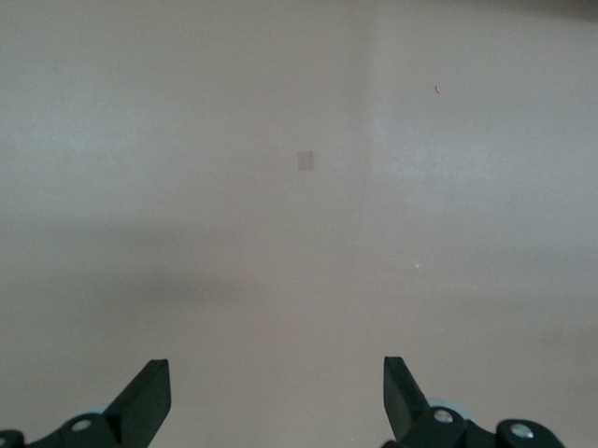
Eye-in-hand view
Question: The surface at (126,102) to the surface at (555,142), how far (millimeters)? Use a full sentence.
Answer: The straight-line distance between the surface at (126,102) and the surface at (555,142) is 664 millimetres.

Question: How far away does the surface at (384,326) sit from the point where this was shot (millimeters)? Use a full sentence.
Answer: In this image, the depth of the surface at (384,326) is roughly 592 millimetres.

Question: In this picture, how far from the camera is the surface at (555,142) (millimeters)? Use a full sentence.
Answer: From where the picture was taken, the surface at (555,142) is about 563 millimetres away.

Question: camera to the surface at (134,191) distance pls
Give it in millimeters. Use a full sentence.
Answer: Along the camera's viewing axis, the surface at (134,191) is 557 millimetres out.

Question: Give the depth of the surface at (23,114) relative to the camera. Give it in millimeters. Use a full sentence.
Answer: From the lens, the surface at (23,114) is about 539 millimetres away.

